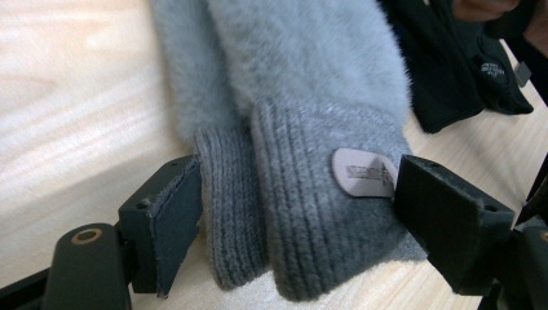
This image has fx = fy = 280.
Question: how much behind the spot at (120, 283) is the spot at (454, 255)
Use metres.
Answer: 0.022 metres

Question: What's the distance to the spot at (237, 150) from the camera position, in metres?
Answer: 0.119 metres

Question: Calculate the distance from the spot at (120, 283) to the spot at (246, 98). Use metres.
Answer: 0.080 metres

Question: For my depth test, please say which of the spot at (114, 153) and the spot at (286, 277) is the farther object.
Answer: the spot at (114, 153)

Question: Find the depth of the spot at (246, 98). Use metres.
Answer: 0.113 metres

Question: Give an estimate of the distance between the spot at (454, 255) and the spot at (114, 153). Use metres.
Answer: 0.125 metres

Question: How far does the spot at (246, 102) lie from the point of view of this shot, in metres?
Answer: 0.113 metres

